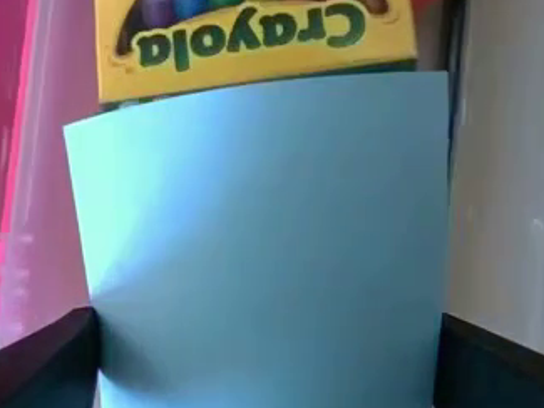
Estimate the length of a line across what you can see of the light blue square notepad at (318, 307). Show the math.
Actual span ≈ 6.0 cm
Edge pixels: (103, 329), (442, 295)
Span in pixels = √((442 − 103)² + (329 − 295)²) = 341 px
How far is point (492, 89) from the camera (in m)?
0.164
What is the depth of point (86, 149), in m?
0.091
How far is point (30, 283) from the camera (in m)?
0.167
